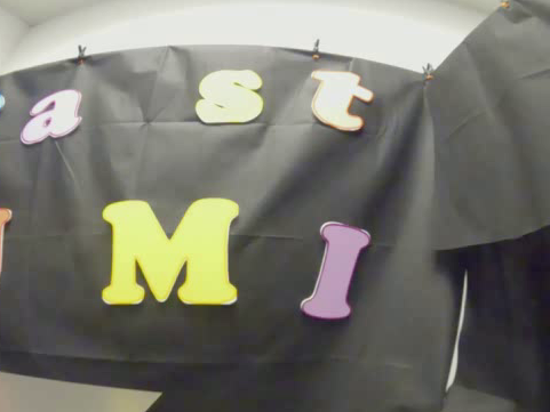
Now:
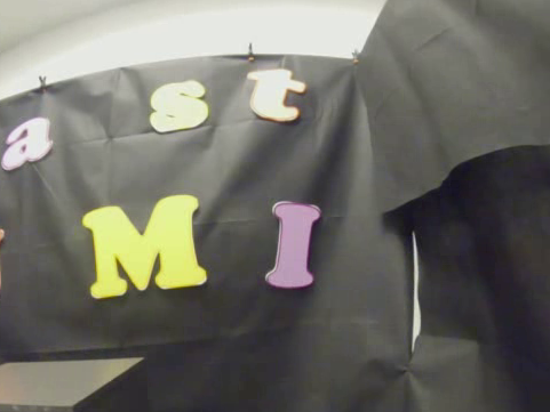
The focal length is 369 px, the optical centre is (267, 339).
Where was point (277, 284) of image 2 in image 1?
[312, 313]
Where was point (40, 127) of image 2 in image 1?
[70, 100]
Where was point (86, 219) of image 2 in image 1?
[107, 211]
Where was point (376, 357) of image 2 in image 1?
[405, 404]
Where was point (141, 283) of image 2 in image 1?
[161, 293]
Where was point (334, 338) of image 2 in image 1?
[363, 377]
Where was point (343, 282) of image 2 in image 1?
[381, 319]
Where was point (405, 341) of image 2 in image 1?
[437, 390]
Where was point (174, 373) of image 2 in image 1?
[183, 396]
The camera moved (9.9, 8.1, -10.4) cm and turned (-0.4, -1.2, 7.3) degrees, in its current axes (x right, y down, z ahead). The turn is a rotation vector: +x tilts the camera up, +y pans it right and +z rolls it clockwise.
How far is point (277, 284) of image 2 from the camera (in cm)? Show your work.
Match in image 1: (312, 313)
Lens distortion: too large to triangulate
Depth by eye ≈ 107.6 cm
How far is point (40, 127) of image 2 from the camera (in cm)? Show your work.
Match in image 1: (70, 100)
Lens distortion: too large to triangulate
Depth by eye ≈ 87.2 cm
